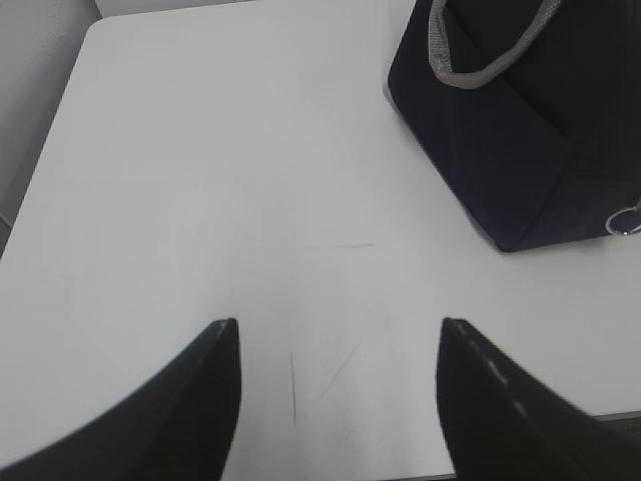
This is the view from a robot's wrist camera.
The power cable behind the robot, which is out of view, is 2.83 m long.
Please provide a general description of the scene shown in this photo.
The photo looks down on a large, pale, mostly empty flat surface. A dark navy fabric bag with a lighter strap and a metal ring stands at the upper right. Two dark, blurred gripper fingers appear along the bottom edge.

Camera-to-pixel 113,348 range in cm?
42.2 centimetres.

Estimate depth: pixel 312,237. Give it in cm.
47.5 centimetres.

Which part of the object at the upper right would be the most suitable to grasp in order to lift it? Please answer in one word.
Strap

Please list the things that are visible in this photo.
A pale flat surface, a dark navy fabric bag with a strap and a metal ring, and two dark gripper fingers are visible.

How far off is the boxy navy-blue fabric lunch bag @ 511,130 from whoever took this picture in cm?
38.4 centimetres.

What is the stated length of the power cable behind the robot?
The power cable is stated to be 2.83 m long.

